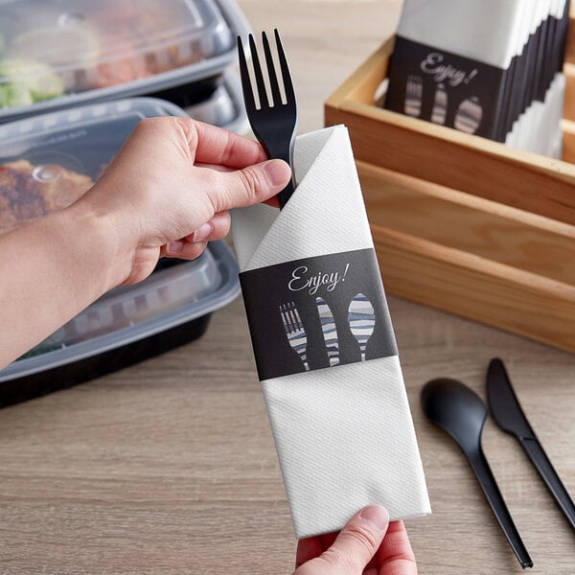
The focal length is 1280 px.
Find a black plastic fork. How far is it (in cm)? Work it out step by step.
Location: (270, 112)
Opposite edges: (263, 32), (286, 202)
Size in pixels = √((286 − 263)² + (202 − 32)²) = 172 px
True size ≈ 9.3 cm
Distance from the camera = focal length × true size ÷ size in pixels = 1280 × 9.3 ÷ 172 = 69.2 cm
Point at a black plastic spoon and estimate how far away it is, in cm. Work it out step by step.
Location: (468, 437)
Opposite edges: (439, 379), (529, 565)
Size in pixels = √((529 − 439)² + (565 − 379)²) = 207 px
True size ≈ 12.9 cm
Distance from the camera = focal length × true size ÷ size in pixels = 1280 × 12.9 ÷ 207 = 79.8 cm
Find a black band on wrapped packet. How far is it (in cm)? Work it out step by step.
Location: (316, 313)
Opposite edges: (249, 323), (385, 302)
Size in pixels = √((385 − 249)² + (323 − 302)²) = 138 px
True size ≈ 7.1 cm
Distance from the camera = focal length × true size ÷ size in pixels = 1280 × 7.1 ÷ 138 = 65.9 cm
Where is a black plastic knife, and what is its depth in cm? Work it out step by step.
Location: (523, 432)
Opposite edges: (489, 365), (573, 528)
Size in pixels = √((573 − 489)² + (528 − 365)²) = 183 px
True size ≈ 11.5 cm
Distance from the camera = focal length × true size ÷ size in pixels = 1280 × 11.5 ÷ 183 = 80.4 cm
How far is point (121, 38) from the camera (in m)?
0.936
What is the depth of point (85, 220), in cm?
66.0
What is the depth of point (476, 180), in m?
0.806
